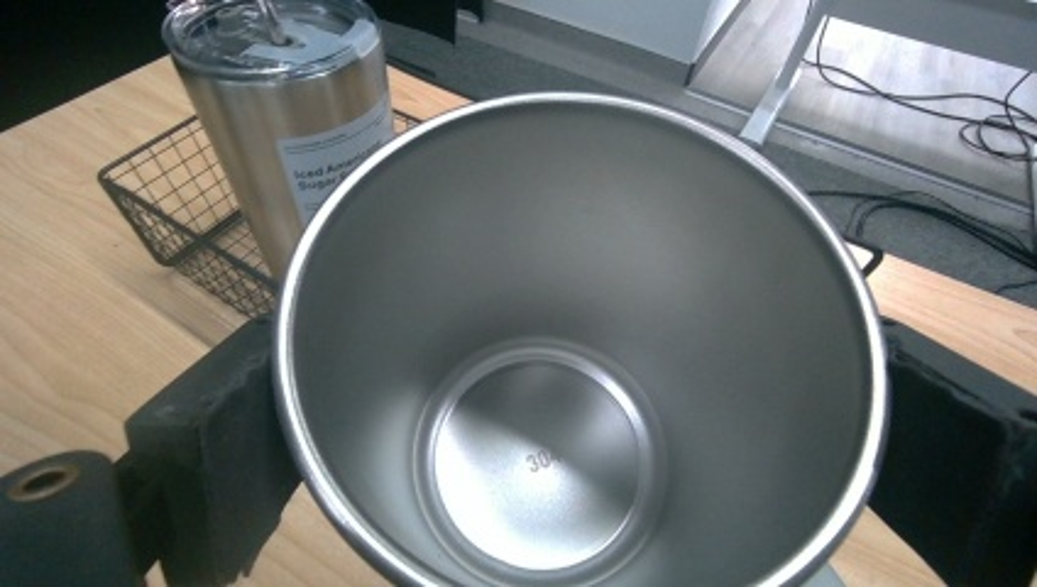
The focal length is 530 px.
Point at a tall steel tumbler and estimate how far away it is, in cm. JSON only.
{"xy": [280, 59], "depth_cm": 21.4}
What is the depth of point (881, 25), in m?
1.519
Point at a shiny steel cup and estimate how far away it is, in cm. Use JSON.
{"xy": [580, 360], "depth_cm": 12.4}
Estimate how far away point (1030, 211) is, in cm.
144.2
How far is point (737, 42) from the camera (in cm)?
190.4
